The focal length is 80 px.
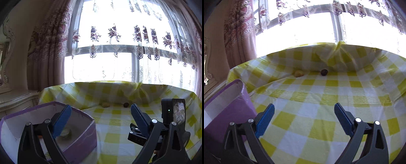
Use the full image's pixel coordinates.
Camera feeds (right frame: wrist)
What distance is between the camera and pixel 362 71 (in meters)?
0.35

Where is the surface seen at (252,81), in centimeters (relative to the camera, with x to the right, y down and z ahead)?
(-30.2, -0.9, 37.4)

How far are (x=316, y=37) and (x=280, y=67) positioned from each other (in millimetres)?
341

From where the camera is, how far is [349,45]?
353 mm

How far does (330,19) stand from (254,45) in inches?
24.30

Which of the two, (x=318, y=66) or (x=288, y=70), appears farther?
(x=288, y=70)

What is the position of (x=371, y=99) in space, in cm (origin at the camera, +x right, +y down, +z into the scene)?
(23.8, 5.7, 20.0)

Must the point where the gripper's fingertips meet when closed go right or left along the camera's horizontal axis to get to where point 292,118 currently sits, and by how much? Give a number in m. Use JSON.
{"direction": "left", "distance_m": 0.035}

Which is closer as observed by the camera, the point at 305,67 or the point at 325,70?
the point at 325,70

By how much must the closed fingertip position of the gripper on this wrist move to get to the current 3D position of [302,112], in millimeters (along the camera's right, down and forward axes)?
(-8, 52, 97)

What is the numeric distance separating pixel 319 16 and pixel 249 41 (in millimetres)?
552

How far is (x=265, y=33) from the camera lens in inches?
20.20

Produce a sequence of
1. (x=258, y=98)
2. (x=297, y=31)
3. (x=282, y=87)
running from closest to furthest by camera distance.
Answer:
(x=258, y=98), (x=282, y=87), (x=297, y=31)

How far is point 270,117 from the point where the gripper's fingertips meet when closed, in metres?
0.06

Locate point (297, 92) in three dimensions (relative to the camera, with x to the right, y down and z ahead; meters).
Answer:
(-0.030, 0.037, 0.327)

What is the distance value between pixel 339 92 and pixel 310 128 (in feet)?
0.56

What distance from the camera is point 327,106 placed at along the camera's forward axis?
0.23 m

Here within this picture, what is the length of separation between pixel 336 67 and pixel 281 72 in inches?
13.34

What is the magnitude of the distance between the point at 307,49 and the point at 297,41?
0.428ft

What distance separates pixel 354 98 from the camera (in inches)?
9.00

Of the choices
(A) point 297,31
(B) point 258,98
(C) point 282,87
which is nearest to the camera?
(B) point 258,98

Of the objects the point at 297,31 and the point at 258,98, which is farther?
the point at 297,31

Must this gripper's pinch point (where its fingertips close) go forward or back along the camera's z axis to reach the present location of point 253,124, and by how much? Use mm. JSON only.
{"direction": "back", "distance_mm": 71}

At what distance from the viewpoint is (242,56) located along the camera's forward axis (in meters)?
0.44

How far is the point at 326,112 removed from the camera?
209mm

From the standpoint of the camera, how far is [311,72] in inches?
19.35

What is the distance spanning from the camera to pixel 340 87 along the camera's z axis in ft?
0.99
